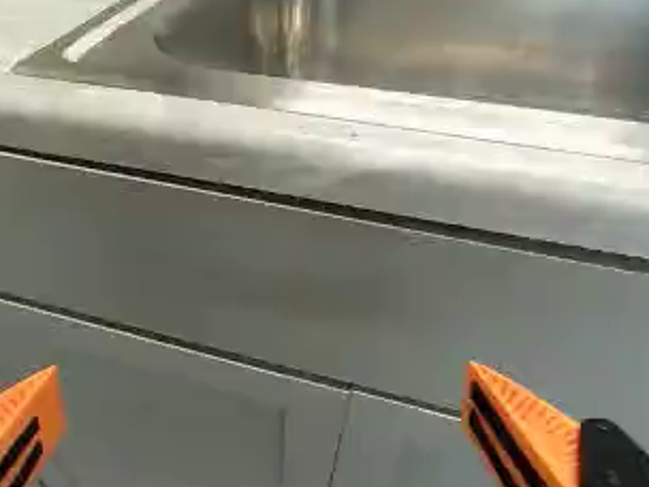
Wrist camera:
[request] what depth is the spot at <346, 193> at
Report lengths in cm. Just the number.
[reply] 28.2
[request] How far away from the viewer does the spot at <515, 449> sit (cm)? Just the number.
[reply] 14.9
[request] Estimate the true distance between the spot at <3, 327> and the spot at <346, 193>. Report lengths in cm. Just the number.
[reply] 35.6
[request] What is the Euclidean distance between the spot at <434, 107> and the spot at <647, 246> (cm)? Just the number.
[reply] 12.4
[request] Estimate the true distance between the spot at <515, 449> and the spot at <306, 364>. Report lengths in cm. Just the number.
[reply] 22.6
